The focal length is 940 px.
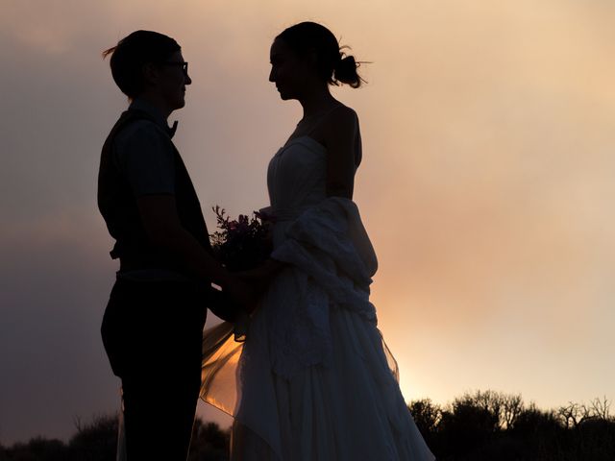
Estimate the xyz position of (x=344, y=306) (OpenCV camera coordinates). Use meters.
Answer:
(0.21, 0.43, 5.25)

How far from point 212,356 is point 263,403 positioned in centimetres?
63

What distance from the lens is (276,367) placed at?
5.10 m

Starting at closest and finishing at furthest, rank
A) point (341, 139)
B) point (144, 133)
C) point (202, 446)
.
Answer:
point (144, 133)
point (341, 139)
point (202, 446)

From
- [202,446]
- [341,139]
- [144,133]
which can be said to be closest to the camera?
[144,133]

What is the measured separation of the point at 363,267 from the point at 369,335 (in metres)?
0.39

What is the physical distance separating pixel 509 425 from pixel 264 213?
42.4 feet

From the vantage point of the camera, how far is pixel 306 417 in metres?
4.96

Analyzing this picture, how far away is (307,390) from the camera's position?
5.02m

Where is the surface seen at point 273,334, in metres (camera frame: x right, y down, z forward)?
(-0.19, 0.57, 5.16)

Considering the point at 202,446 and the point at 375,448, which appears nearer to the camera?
the point at 375,448

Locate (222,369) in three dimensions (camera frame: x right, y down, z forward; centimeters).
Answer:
(-50, 81, 545)

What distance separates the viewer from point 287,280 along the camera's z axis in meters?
5.23

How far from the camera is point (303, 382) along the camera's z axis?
199 inches

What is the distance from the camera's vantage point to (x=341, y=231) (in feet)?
17.2

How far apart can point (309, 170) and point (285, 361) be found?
3.58 feet

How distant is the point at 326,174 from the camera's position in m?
5.34

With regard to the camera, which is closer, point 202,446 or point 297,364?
point 297,364

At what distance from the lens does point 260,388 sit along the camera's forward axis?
503 centimetres

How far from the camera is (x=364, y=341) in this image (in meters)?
5.22

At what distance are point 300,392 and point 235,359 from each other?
0.57 m

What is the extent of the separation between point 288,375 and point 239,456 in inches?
20.2
